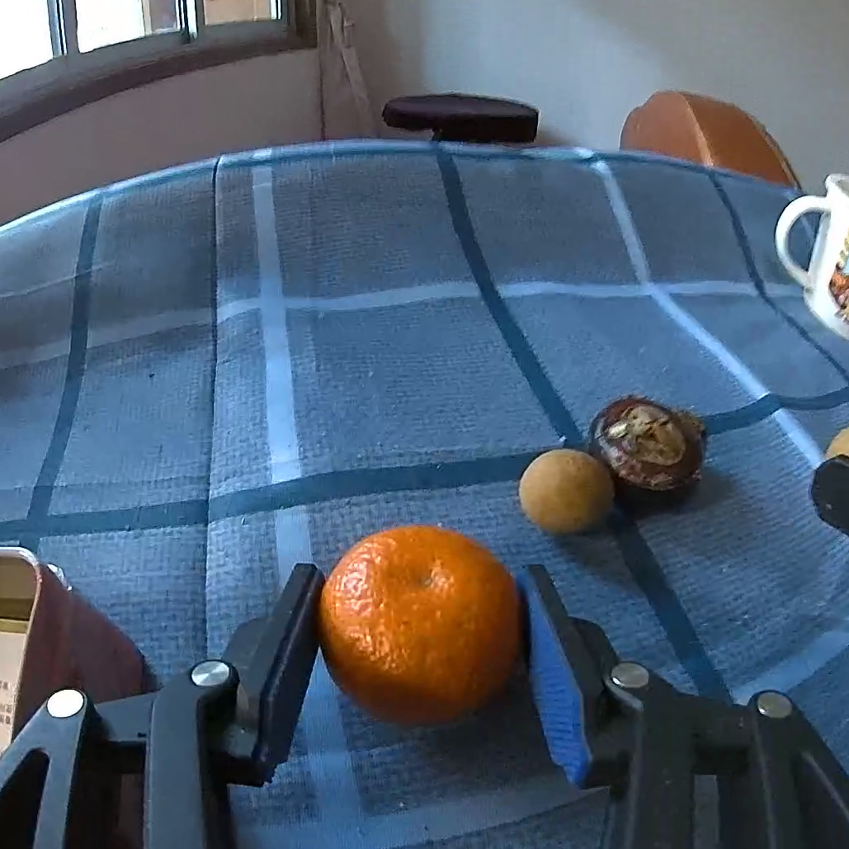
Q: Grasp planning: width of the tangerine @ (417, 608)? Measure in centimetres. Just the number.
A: 4.2
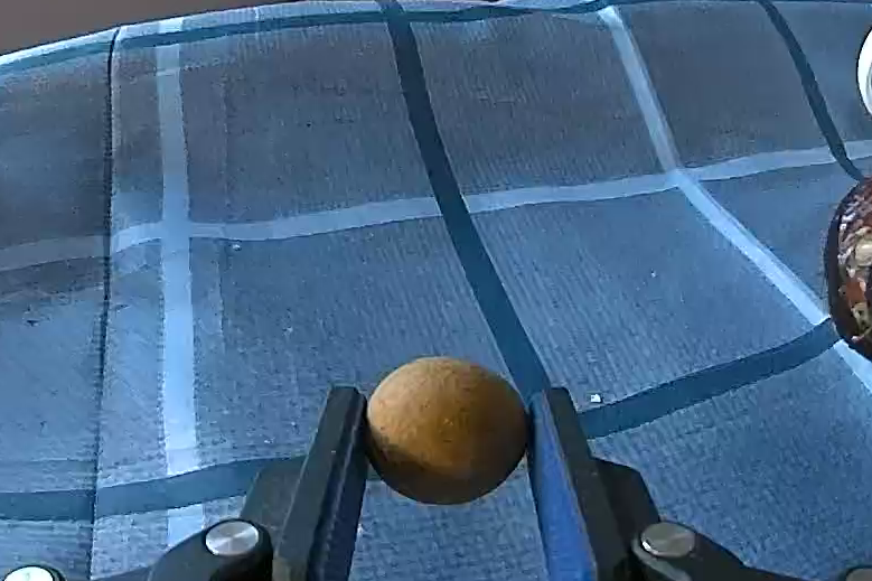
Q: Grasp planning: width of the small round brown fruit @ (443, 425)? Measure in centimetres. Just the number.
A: 2.6
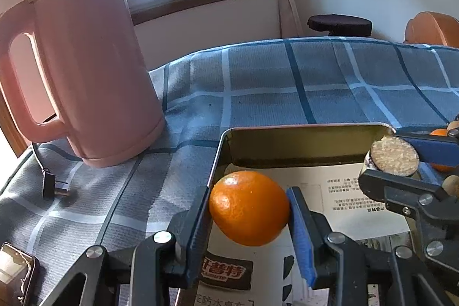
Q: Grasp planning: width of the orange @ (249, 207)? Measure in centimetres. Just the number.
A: 3.7
